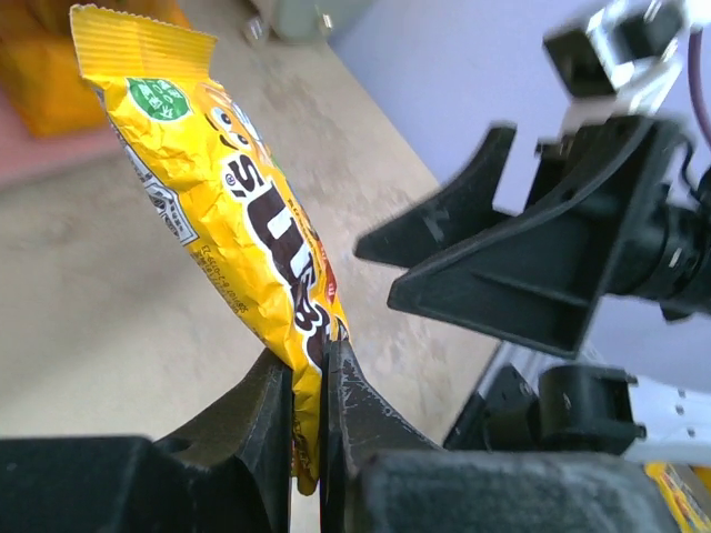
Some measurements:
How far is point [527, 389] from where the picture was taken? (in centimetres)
The camera sees point [527, 389] at a depth of 56.9 cm.

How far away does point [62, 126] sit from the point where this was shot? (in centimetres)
By my estimate, point [62, 126] is 32.3 cm from the camera.

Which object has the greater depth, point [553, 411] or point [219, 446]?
Between point [553, 411] and point [219, 446], the greater distance from the camera belongs to point [553, 411].

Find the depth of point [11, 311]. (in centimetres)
The camera sees point [11, 311] at a depth of 30.5 cm.

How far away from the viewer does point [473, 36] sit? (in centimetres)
The camera is separated from point [473, 36] by 62.2 cm.

